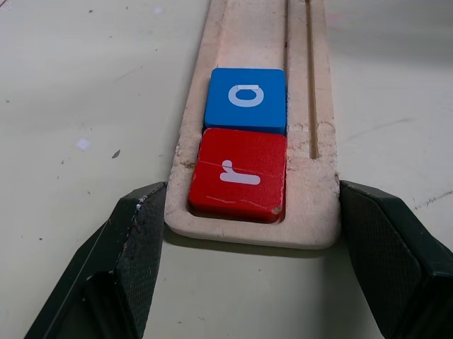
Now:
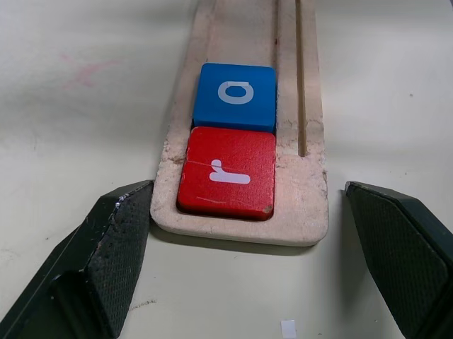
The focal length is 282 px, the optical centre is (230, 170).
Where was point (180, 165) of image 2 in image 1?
moved
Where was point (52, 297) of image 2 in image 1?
on the gripper
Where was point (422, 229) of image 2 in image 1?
on the gripper
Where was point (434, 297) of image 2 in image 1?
on the gripper
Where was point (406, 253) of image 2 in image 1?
on the gripper
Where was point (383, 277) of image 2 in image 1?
on the gripper
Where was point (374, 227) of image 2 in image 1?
on the gripper
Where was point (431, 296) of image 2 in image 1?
on the gripper
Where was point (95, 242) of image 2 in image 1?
on the gripper
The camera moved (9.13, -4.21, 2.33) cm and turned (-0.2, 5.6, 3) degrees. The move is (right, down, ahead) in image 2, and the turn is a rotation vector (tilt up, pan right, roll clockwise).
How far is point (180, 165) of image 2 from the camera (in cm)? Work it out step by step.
Match in image 1: it moved, so can't triangulate
Depth ~ 10.0 cm
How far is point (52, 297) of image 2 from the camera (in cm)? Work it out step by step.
Match in image 1: it moves with the camera, so can't triangulate
Depth ~ 5.5 cm
